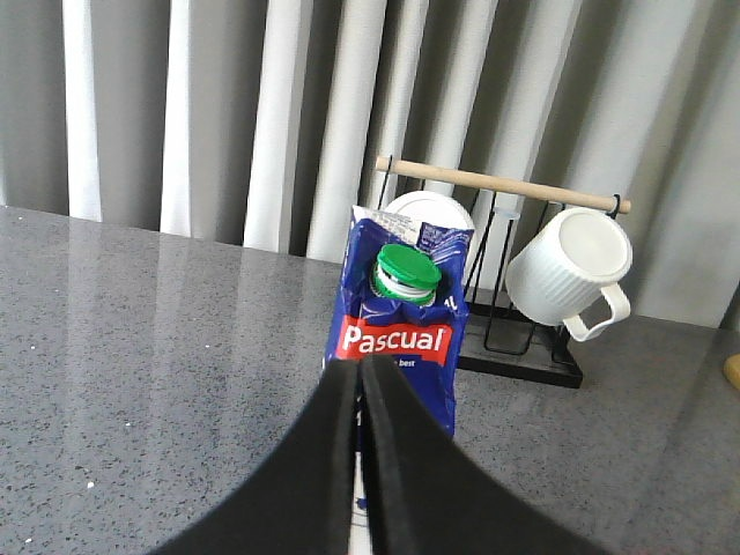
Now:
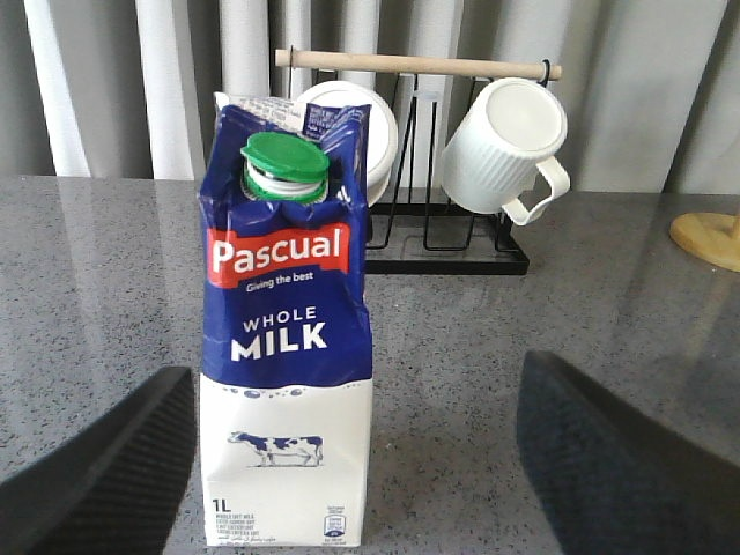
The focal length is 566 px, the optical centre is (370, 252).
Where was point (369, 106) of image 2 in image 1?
[470, 230]
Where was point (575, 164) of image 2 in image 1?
[635, 288]
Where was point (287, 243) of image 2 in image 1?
[400, 334]
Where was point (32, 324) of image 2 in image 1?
[136, 363]
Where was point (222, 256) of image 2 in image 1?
[352, 337]
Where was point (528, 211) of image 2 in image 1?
[588, 329]
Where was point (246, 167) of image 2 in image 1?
[376, 269]
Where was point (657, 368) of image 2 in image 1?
[700, 501]
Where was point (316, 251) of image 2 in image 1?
[420, 344]
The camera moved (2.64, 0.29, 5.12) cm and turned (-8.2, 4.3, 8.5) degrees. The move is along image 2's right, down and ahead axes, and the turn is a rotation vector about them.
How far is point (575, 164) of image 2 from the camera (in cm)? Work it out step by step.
In image 1: (635, 288)
Lens distortion: small
Without the rotation = (635, 288) rotated by (8.2, -4.3, -8.5) degrees = (583, 172)
Shift in x = 583 - 575 = 8 px, too small to triangulate
Depth by eye ~ 71.6 cm
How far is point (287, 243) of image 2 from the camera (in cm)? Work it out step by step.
In image 1: (400, 334)
Lens distortion: small
Without the rotation = (400, 334) rotated by (8.2, -4.3, -8.5) degrees = (363, 250)
Shift in x = 363 - 287 = 76 px
Pixels from centre = 363 - 370 = -7 px
Depth = (focal length * move right - pixels from centre * move ahead) / shift = (566 * 2.64 - (-7) * 5.12) / 76 = (1494.24 - (-35.84)) / 76 = 1530.08 / 76 = 20.1 cm
